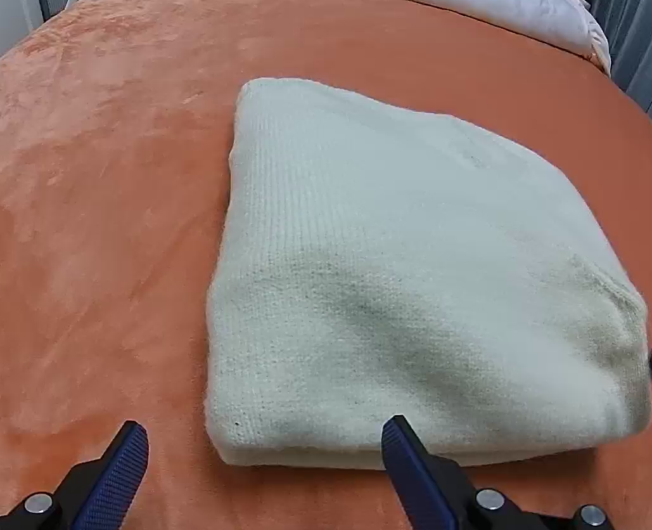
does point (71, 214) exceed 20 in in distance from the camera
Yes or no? no
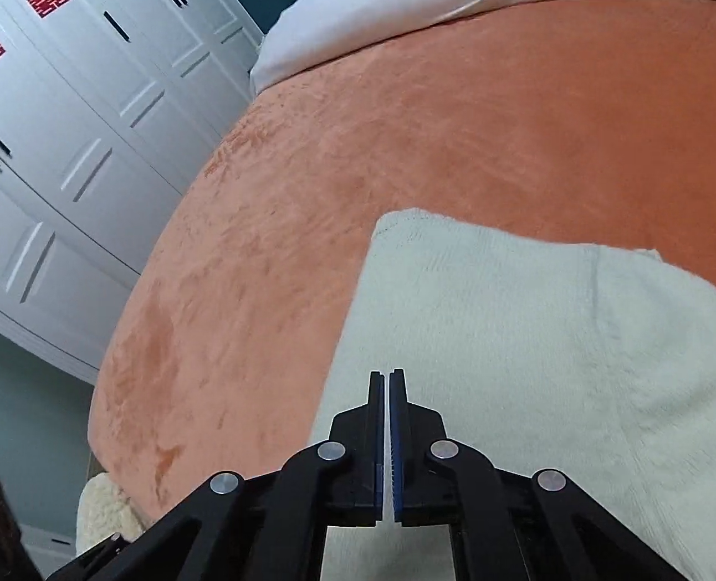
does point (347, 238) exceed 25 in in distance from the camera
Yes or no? no
